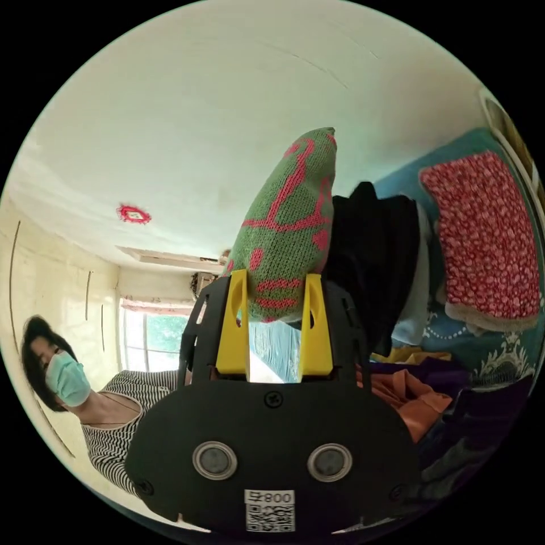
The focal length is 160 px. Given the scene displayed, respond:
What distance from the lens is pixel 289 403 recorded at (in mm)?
43

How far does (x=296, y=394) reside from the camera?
46 millimetres

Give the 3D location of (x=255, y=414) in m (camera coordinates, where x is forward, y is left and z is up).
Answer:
(0.040, 0.006, -0.045)

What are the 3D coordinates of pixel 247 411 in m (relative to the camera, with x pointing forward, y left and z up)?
(0.040, 0.009, -0.045)

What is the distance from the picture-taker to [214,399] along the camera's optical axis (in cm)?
4.3

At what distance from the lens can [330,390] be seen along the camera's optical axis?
1.82 inches

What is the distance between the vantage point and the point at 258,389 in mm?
47

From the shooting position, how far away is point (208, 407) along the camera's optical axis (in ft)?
0.131

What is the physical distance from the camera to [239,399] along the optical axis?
0.044 metres

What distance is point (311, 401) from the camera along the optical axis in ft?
0.142

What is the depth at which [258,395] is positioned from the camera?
45 millimetres

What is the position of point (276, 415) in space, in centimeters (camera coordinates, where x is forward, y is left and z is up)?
(4.0, 0.0, -4.5)
